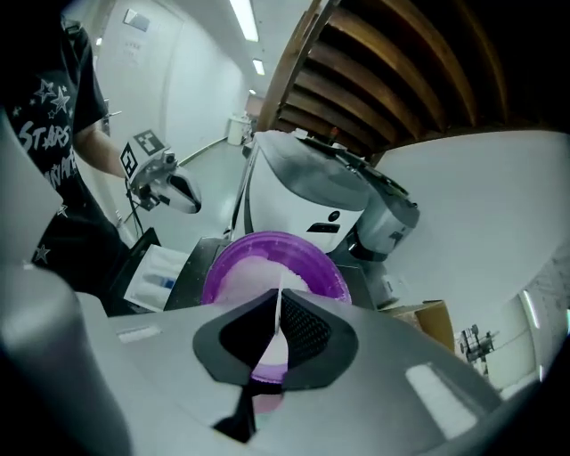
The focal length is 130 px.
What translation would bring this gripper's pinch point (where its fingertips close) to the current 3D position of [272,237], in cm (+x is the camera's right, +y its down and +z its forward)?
(-0.8, -3.6, 8.3)

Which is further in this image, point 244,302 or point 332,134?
point 332,134

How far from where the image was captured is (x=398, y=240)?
796 millimetres

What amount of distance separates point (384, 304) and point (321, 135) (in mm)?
1739

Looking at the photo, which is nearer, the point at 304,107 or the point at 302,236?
the point at 302,236

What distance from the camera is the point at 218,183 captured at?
2035 mm

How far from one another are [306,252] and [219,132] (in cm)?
417.5

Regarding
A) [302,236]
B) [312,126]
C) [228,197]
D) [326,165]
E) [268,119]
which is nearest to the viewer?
[326,165]

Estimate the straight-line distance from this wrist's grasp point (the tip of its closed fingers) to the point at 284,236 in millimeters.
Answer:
94

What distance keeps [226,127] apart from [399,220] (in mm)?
4471

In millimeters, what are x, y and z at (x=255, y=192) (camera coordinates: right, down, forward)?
(-114, -130, 526)

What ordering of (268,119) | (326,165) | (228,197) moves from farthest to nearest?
(228,197) → (268,119) → (326,165)

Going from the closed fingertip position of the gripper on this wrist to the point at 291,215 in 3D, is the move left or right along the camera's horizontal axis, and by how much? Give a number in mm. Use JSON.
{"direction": "right", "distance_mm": 34}

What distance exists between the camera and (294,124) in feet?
4.334

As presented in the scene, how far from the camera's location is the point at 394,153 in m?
1.084

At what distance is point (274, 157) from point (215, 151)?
336.5cm

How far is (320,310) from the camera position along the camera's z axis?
72mm

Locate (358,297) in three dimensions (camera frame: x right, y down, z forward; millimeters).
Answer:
(228, 219, 350)

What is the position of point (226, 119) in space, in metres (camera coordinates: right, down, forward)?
(-1.565, -2.908, 2.981)

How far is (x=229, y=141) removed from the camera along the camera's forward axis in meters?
3.582

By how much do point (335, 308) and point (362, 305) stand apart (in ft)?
1.236

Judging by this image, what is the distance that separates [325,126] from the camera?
128.8cm

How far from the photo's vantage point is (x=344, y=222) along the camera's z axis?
52.9cm

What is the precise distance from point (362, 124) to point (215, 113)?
122.90 inches

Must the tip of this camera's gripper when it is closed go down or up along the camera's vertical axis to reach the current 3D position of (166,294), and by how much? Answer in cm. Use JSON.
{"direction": "down", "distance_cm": 10.5}

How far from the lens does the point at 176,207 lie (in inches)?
8.53

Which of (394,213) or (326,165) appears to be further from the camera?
(394,213)
